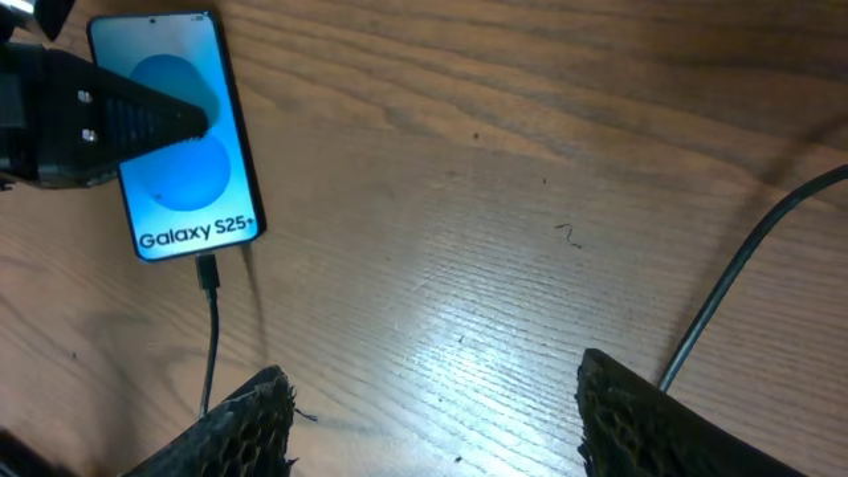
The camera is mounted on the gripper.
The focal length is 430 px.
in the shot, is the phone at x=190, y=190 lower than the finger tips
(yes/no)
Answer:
No.
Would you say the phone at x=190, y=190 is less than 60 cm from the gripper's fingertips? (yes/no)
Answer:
Yes.
